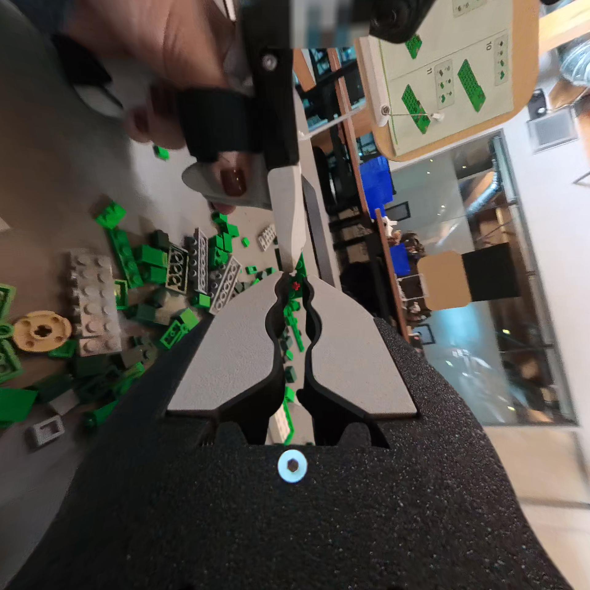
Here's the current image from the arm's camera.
Of the grey brick at pixel column 92, row 296 and the green assembly at pixel column 300, row 265, the one in front from the camera's view is the grey brick.
Point column 47, row 101 has a depth from the camera of 0.118 m.
The range from the camera to the instruction booklet at pixel column 446, row 79 is 0.352 m.
